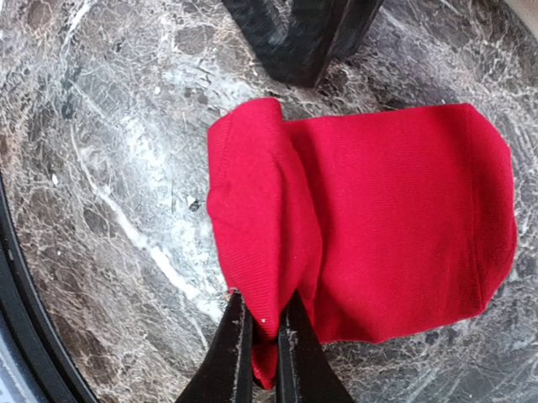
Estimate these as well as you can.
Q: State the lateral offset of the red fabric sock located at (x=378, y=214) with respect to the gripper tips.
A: 37 millimetres right
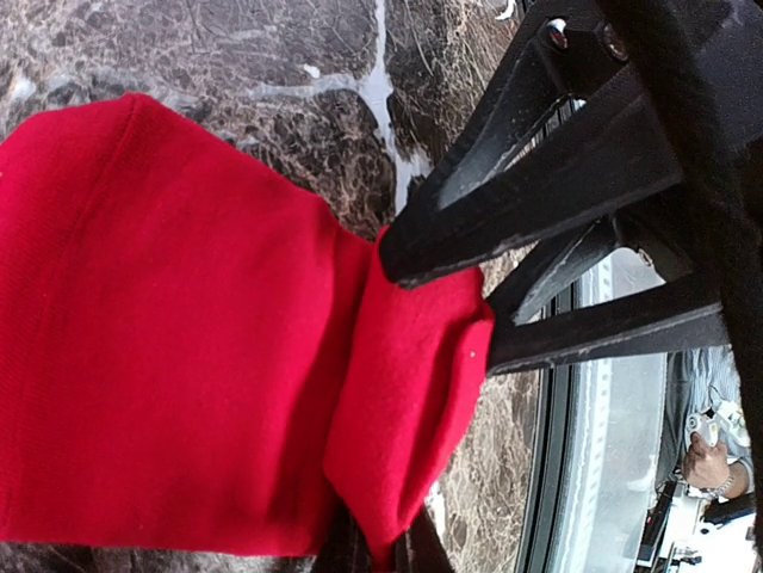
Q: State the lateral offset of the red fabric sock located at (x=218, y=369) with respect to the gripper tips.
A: 30 millimetres left
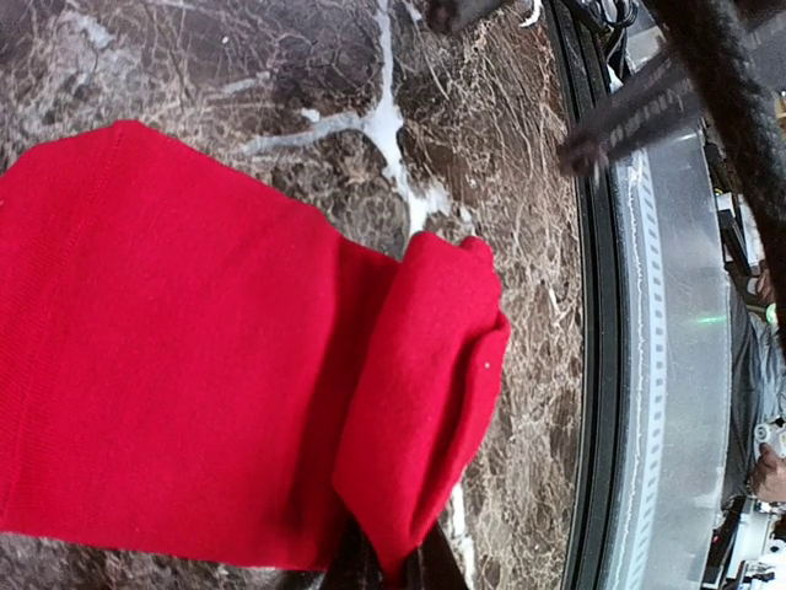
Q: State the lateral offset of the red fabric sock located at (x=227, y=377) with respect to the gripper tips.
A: 32 millimetres left
